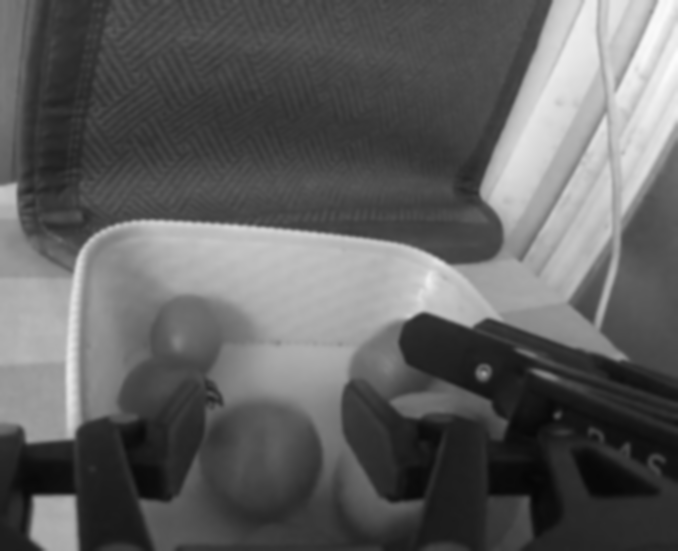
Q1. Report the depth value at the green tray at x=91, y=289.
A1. 17.3 cm

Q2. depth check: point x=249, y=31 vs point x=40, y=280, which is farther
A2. point x=249, y=31

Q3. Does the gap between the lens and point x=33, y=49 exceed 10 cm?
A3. yep

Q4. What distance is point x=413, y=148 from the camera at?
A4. 41.8 cm

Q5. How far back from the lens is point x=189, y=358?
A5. 19.7 cm

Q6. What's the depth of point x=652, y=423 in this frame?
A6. 10.3 cm

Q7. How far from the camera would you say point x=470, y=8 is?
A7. 35.2 cm

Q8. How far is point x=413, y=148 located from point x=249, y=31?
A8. 17.8 cm

